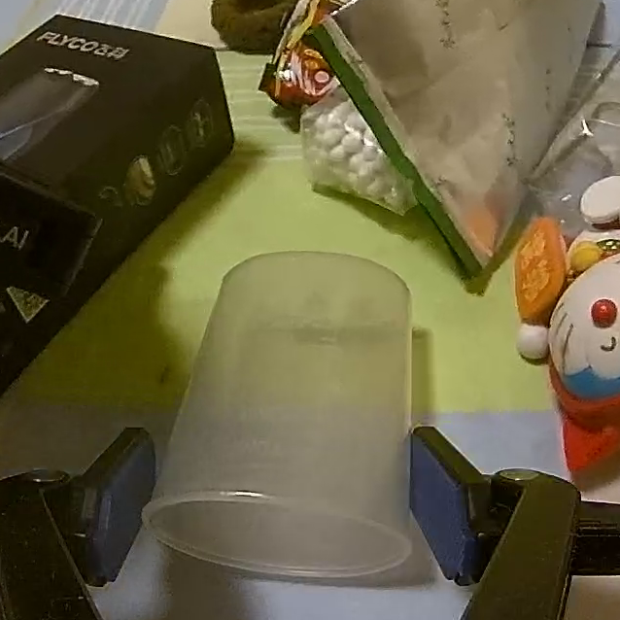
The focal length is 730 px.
### Tell me whether the translucent plastic cup has to head closer to the camera or farther from the camera to reach the black product box near (117, 120).
A: farther
B: closer
A

### The translucent plastic cup: which way does the black product box near (117, 120) have to move to get there, right or left?
A: right
B: left
A

### is the translucent plastic cup more than 0.02 metres across
A: No
B: Yes
B

### To be placed on the black product box near (117, 120), does the translucent plastic cup have to go down or up in the frame?
A: up
B: down
A

